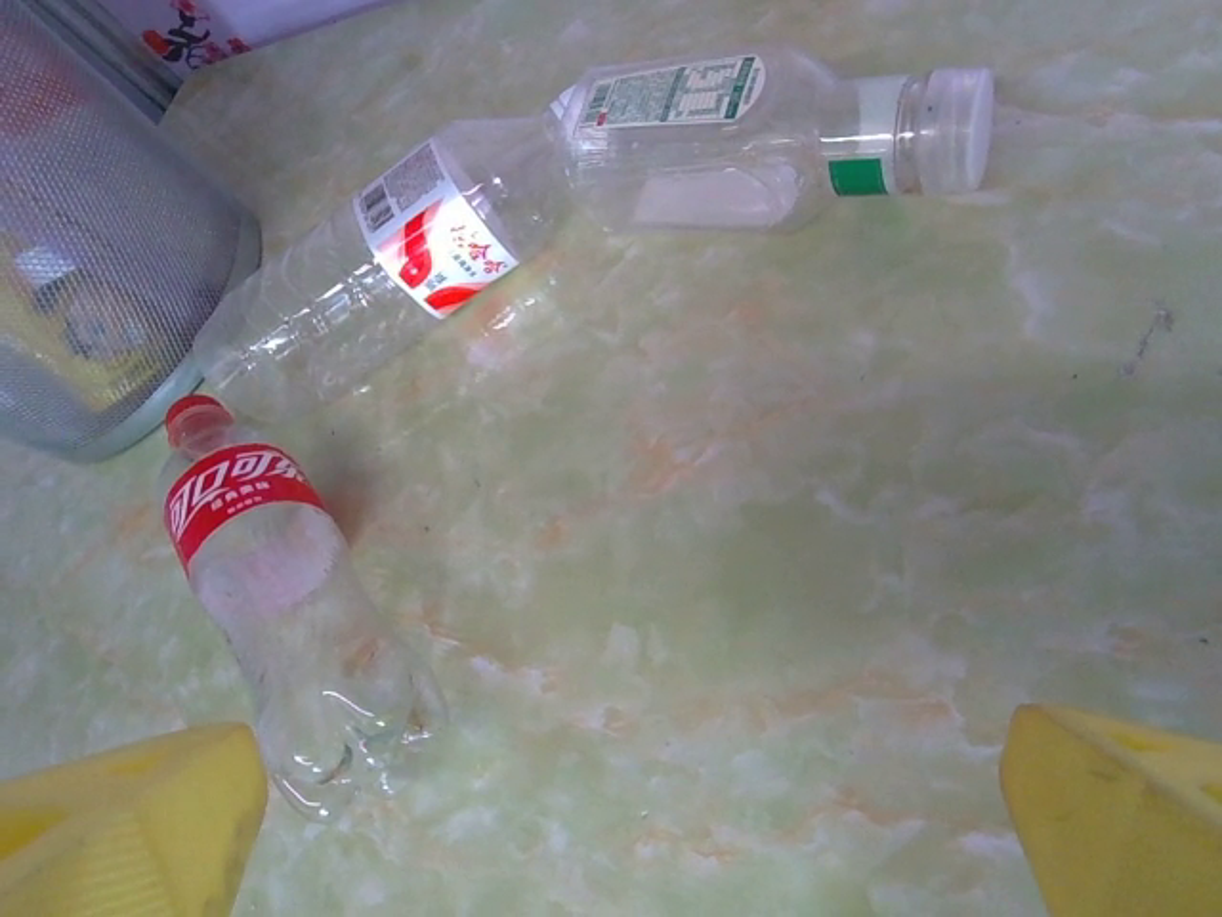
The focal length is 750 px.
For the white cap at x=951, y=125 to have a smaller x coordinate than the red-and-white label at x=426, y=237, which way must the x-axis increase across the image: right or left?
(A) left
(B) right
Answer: A
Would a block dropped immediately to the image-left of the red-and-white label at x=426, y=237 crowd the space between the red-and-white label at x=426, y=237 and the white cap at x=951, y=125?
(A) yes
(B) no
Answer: B
